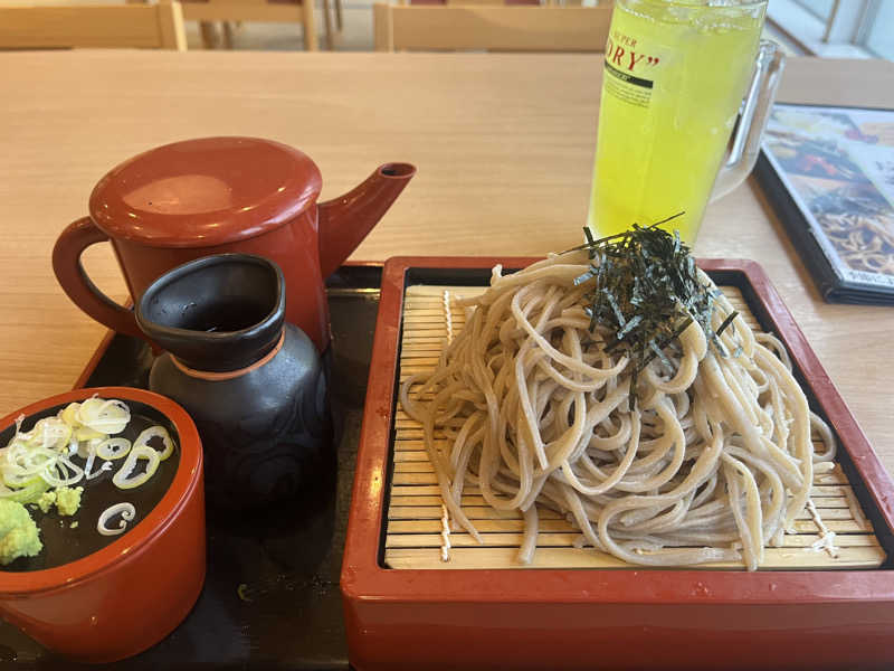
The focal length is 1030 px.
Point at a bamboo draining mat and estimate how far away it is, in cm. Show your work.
Pixel: (555, 530)
Edges: (395, 453), (884, 557)
Apparent size = sqrt((884 - 395)**2 + (557 - 453)**2) = 500 px
True size ~ 20.7 cm
Distance = focal length * true size / apparent size = 1030 * 20.7 / 500 = 42.6 cm
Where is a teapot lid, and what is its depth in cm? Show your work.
Pixel: (206, 191)
Edges: (89, 207), (320, 176)
Apparent size = sqrt((320 - 89)**2 + (207 - 176)**2) = 233 px
True size ~ 10.4 cm
Distance = focal length * true size / apparent size = 1030 * 10.4 / 233 = 46.0 cm
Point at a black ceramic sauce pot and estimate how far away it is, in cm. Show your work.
Pixel: (239, 375)
Edges: (195, 261), (286, 498)
Apparent size = sqrt((286 - 195)**2 + (498 - 261)**2) = 254 px
True size ~ 10.6 cm
Distance = focal length * true size / apparent size = 1030 * 10.6 / 254 = 43.0 cm
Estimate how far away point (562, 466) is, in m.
0.423
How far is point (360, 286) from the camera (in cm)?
60.9
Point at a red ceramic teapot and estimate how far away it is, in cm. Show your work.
Pixel: (220, 221)
Edges: (56, 242), (395, 198)
Apparent size = sqrt((395 - 56)**2 + (242 - 198)**2) = 342 px
True size ~ 15.5 cm
Distance = focal length * true size / apparent size = 1030 * 15.5 / 342 = 46.7 cm
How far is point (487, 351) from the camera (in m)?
0.480
